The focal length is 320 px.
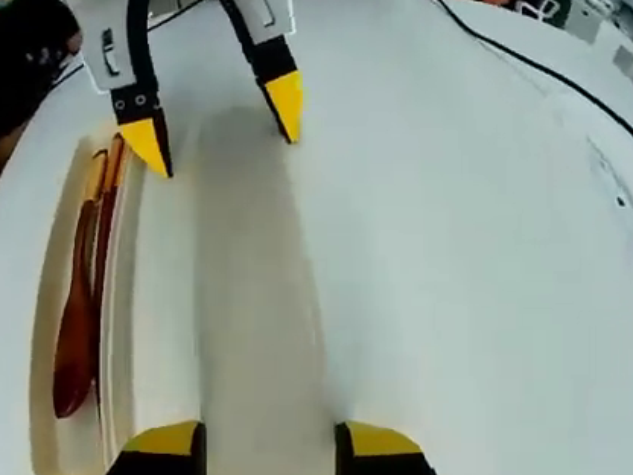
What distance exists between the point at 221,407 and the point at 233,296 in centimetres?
5.3

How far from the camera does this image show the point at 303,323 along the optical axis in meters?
0.14

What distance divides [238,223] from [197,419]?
0.334 ft

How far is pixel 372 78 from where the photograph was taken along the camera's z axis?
244 millimetres

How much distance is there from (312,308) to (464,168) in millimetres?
134

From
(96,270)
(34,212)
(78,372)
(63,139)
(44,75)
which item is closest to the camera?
(78,372)

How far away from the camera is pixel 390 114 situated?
0.22 meters

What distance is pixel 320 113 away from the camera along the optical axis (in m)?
0.22

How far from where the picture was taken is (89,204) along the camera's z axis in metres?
0.17

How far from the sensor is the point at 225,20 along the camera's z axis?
0.34m

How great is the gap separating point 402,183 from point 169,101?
202 mm

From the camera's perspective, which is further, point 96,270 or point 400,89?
point 400,89

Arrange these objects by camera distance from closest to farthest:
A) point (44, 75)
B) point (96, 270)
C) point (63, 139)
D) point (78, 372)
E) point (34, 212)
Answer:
1. point (78, 372)
2. point (96, 270)
3. point (34, 212)
4. point (63, 139)
5. point (44, 75)

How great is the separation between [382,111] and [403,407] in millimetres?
189

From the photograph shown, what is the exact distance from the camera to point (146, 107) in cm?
14.7

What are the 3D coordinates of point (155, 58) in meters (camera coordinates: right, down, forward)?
(-0.174, -0.215, 0.296)

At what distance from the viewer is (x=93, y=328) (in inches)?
5.11

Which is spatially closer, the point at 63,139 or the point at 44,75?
the point at 63,139

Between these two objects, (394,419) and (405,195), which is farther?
(405,195)

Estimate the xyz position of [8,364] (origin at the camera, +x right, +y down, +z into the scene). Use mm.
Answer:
(-194, 74, 120)

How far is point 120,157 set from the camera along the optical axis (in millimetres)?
190

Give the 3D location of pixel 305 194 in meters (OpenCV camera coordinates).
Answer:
(-0.006, -0.024, 0.178)

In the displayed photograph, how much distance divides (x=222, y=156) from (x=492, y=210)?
0.17 metres
